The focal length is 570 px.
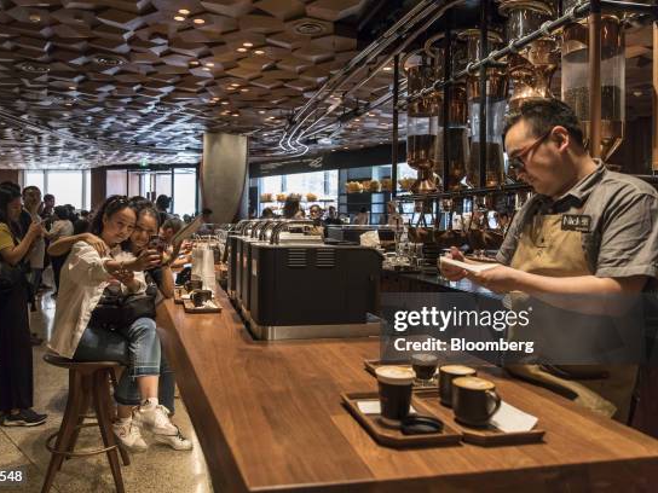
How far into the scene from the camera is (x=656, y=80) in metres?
1.81

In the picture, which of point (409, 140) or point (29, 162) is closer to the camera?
point (409, 140)

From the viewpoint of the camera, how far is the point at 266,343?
5.94 ft

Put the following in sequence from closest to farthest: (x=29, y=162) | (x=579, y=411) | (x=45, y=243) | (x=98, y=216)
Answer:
(x=579, y=411) → (x=98, y=216) → (x=45, y=243) → (x=29, y=162)

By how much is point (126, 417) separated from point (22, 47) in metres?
5.11

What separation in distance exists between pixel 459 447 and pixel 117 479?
2.04m

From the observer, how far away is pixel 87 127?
11.9 m

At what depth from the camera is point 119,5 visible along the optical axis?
4850mm

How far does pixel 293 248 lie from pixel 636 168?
31.3 feet

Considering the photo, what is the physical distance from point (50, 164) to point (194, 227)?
21130mm

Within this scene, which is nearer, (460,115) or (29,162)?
(460,115)

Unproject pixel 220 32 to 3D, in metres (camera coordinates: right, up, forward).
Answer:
(-1.08, 2.15, 5.63)

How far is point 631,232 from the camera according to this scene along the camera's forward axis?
55.4 inches

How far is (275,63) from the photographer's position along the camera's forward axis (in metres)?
6.88

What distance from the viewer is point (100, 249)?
2.63m

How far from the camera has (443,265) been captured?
156 cm

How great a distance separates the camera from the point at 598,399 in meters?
1.43

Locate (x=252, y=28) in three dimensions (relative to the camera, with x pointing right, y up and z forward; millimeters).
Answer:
(-748, 2125, 5489)

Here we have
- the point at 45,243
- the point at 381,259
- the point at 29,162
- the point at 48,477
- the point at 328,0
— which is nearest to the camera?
the point at 381,259

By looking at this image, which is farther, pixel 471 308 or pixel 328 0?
pixel 328 0

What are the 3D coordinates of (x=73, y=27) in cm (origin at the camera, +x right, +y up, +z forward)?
(-250, 214, 546)

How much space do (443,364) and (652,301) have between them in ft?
2.08

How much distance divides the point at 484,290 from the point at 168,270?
200 centimetres
